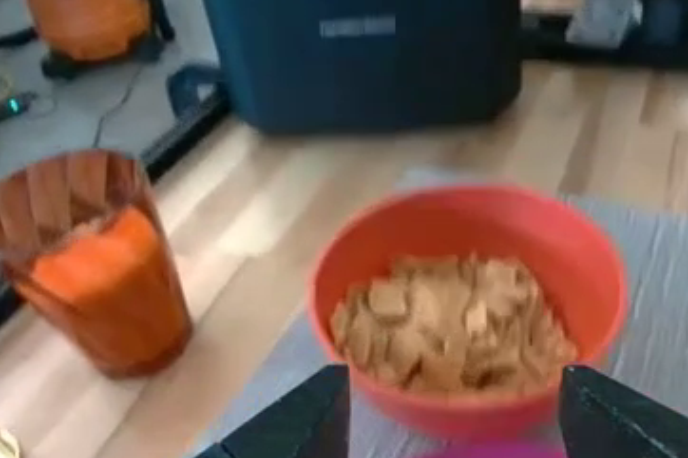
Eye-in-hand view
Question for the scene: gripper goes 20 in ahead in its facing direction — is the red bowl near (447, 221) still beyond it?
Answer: Nope
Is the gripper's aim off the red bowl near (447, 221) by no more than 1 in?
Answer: Nope
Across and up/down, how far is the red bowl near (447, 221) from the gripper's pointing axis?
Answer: Right 0.6 in; down 1.3 in
